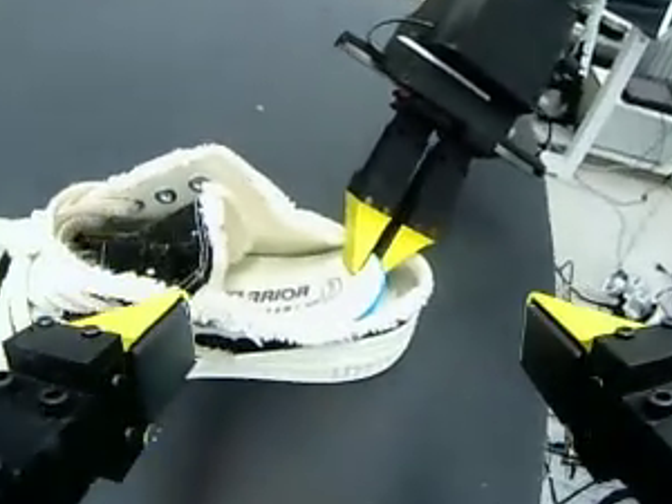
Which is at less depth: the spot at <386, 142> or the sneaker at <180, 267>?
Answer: the sneaker at <180, 267>
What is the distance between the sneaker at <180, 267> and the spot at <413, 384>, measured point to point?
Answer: 14.5 centimetres
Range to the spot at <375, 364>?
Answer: 25.0 centimetres
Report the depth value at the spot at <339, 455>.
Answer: 22.8 centimetres
